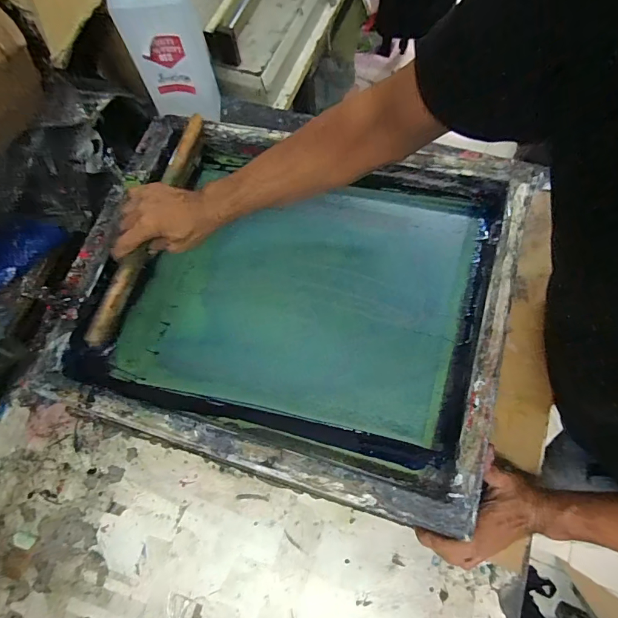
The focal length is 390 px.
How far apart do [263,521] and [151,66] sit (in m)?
0.635

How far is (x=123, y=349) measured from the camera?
0.537m

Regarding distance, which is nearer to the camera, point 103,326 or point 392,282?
point 103,326

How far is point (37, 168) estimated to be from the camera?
66.4cm

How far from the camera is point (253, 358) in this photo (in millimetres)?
504

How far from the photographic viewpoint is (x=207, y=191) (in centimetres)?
49.4

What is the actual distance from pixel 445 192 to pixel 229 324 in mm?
353

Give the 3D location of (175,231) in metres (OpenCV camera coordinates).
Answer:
(-0.162, -0.092, 0.489)

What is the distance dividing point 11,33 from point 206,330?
36.4 cm

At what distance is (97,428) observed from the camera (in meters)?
0.517

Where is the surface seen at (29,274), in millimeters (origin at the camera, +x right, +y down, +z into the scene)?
(-522, -61, 751)

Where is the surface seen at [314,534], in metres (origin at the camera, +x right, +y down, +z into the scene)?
(0.008, 0.278, 0.462)

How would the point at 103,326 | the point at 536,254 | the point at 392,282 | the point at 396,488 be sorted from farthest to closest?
the point at 536,254
the point at 392,282
the point at 103,326
the point at 396,488

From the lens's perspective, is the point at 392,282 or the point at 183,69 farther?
the point at 183,69

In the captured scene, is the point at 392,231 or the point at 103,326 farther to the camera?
the point at 392,231

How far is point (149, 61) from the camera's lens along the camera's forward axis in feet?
1.867

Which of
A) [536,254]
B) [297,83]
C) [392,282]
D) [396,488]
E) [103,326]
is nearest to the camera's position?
[396,488]

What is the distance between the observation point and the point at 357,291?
516 mm

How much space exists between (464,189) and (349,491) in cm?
41.7

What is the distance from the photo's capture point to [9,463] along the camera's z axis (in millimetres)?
503

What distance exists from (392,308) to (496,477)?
9.06 inches

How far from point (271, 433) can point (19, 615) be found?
1.182 feet

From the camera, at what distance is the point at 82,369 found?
0.514 m
